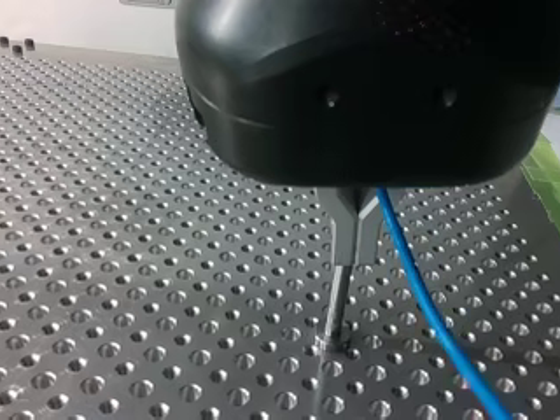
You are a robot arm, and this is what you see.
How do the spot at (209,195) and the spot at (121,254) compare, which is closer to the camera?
spot at (121,254)

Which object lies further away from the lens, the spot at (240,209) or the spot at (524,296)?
spot at (240,209)

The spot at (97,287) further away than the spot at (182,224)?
No

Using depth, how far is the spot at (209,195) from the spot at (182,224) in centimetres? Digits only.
4.0

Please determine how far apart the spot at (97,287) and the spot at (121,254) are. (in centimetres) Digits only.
2.9

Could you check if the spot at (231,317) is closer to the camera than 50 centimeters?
Yes

